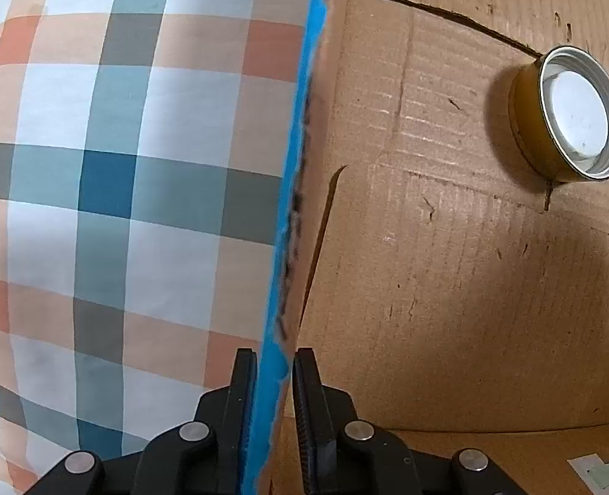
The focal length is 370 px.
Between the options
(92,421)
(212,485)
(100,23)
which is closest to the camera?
(212,485)

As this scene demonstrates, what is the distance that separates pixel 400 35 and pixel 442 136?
5.1 centimetres

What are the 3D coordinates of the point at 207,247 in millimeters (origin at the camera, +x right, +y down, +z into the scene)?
(-42, 0, 158)

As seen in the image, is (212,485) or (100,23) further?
(100,23)

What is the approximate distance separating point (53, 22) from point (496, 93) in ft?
0.751

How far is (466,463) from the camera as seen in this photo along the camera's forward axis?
6.3 cm

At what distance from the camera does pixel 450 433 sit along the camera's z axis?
17.4 cm

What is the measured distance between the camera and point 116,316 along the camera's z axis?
0.526ft

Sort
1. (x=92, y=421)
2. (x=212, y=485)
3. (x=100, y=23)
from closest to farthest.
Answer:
(x=212, y=485)
(x=100, y=23)
(x=92, y=421)

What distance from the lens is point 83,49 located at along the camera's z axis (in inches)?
5.59

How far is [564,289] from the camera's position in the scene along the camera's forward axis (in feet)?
0.546

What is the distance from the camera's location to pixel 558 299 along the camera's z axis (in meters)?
0.167

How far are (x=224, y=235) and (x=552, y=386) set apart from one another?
0.659ft

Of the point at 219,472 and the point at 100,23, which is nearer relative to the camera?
the point at 219,472

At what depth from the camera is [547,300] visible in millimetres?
167

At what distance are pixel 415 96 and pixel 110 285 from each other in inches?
6.49

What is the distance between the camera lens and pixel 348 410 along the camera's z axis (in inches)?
3.43

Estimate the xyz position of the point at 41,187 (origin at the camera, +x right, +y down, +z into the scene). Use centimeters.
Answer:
(-12.8, -3.1, 15.0)

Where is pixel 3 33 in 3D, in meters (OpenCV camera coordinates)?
(-0.167, -0.126, 0.134)

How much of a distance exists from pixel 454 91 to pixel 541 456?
7.61 inches

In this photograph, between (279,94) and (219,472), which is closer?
(219,472)

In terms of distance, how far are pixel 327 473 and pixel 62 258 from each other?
6.17 inches

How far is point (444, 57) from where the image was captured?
15.2cm
